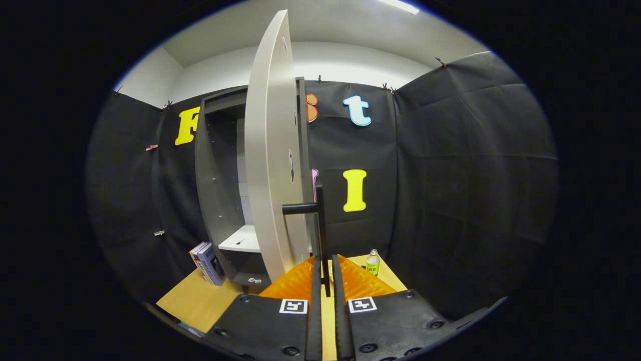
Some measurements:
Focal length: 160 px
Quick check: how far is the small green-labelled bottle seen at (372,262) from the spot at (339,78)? 139.7 cm.
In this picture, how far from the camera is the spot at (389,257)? 124.0 cm.
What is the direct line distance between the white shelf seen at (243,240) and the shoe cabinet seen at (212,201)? 20.1 cm.
